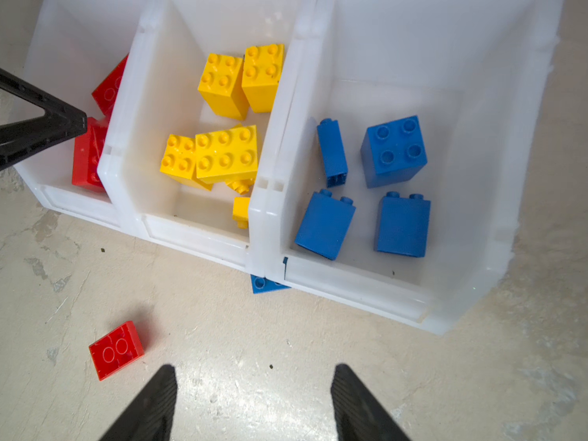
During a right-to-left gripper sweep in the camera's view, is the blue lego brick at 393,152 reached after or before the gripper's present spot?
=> before
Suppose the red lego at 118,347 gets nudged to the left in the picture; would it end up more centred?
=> no
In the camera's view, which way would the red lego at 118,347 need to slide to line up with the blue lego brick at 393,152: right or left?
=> right
